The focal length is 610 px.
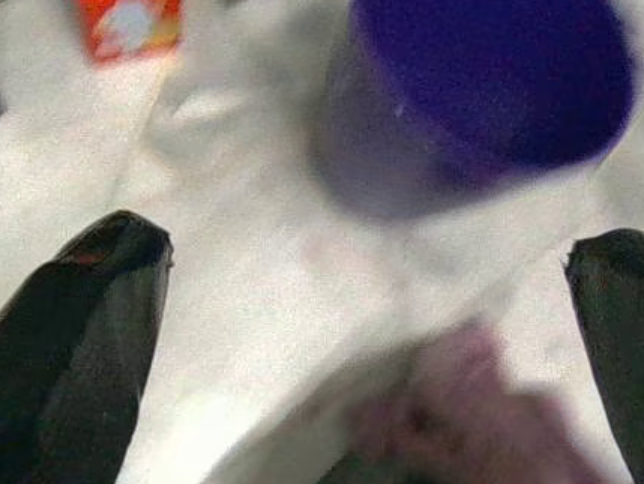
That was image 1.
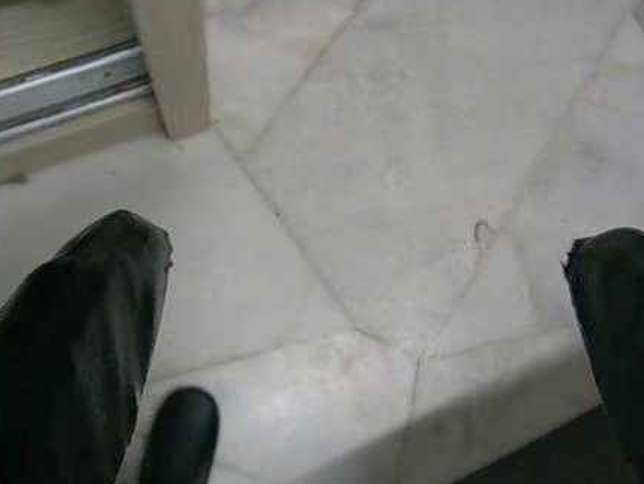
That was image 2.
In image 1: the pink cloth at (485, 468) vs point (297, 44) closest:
pink cloth at (485, 468)
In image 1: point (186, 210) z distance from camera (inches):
27.9
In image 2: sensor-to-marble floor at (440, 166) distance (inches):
28.5
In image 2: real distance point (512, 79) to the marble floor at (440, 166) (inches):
5.8
